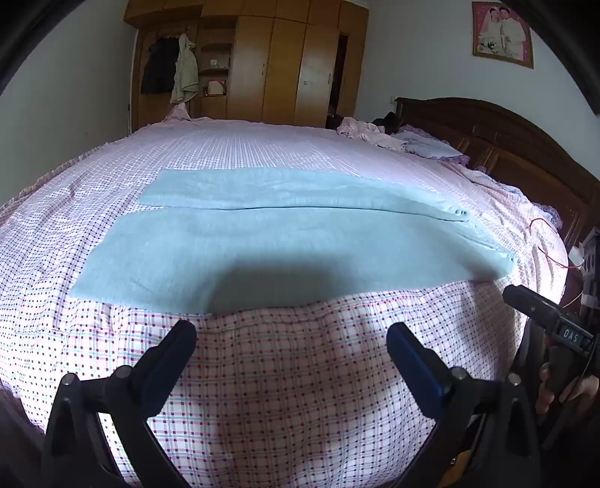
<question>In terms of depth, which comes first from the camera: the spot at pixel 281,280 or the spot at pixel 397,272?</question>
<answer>The spot at pixel 281,280</answer>
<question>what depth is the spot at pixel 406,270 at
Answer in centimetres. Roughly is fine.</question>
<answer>23 cm</answer>
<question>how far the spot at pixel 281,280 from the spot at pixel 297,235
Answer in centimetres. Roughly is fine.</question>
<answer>7 cm</answer>
